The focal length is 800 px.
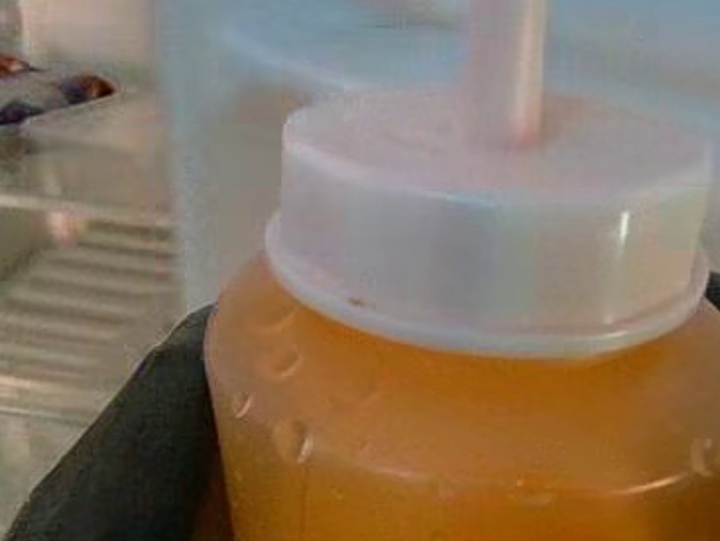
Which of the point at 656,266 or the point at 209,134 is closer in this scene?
the point at 656,266

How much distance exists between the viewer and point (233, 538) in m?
0.066

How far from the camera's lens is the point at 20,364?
0.596 m

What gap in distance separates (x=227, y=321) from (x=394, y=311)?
1.7cm

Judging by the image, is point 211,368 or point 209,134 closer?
point 211,368

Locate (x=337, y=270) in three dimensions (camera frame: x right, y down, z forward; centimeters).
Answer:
(-0.2, 0.0, 6.1)

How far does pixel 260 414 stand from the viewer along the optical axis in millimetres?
61

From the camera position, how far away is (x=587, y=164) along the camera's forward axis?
59mm

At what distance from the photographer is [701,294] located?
67 mm

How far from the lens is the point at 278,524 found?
0.203ft

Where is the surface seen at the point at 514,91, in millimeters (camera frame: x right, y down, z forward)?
(12, -14, 62)

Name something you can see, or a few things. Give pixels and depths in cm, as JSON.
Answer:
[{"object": "matt white cap", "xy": [490, 211], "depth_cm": 5.4}, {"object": "orange squeeze bottle", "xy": [479, 477], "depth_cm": 5.5}]

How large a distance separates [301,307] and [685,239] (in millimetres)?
31

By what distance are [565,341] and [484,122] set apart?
19 millimetres

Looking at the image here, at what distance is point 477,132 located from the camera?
6.4cm

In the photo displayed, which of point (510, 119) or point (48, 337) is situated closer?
point (510, 119)

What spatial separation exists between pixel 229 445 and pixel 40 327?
2.047 feet

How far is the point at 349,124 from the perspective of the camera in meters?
0.065
